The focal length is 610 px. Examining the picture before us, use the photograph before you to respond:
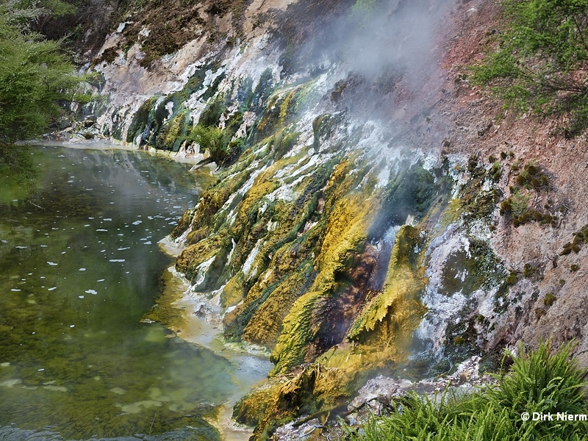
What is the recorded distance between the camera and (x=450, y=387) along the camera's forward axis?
7279mm

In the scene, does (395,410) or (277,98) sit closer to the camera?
(395,410)

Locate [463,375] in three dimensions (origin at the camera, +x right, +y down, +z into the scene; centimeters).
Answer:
(208, 190, 754)

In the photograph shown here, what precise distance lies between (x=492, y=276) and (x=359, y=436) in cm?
327

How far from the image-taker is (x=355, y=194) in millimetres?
11465

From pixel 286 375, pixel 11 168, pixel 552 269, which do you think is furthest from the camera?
pixel 11 168

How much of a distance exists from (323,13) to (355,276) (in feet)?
60.5

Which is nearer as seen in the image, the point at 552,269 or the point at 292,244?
the point at 552,269

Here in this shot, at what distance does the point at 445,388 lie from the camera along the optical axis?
7064 millimetres

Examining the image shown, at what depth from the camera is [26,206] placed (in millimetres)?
20251

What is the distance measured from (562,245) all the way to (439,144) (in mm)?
3523

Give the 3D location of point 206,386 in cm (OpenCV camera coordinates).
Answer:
(-139, 263, 969)

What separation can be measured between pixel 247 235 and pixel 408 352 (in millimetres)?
6123

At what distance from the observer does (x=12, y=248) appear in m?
15.9

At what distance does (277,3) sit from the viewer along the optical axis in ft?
101

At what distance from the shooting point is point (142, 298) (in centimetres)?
1315

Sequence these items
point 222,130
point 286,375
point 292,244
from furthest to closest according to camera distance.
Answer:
point 222,130 > point 292,244 > point 286,375

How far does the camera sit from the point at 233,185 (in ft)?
54.9

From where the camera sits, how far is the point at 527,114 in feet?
32.3

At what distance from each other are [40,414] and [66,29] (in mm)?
39490

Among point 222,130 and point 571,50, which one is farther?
point 222,130

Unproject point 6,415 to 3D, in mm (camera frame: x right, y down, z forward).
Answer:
(-4103, 2782, 8757)

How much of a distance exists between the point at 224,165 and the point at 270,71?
503 centimetres
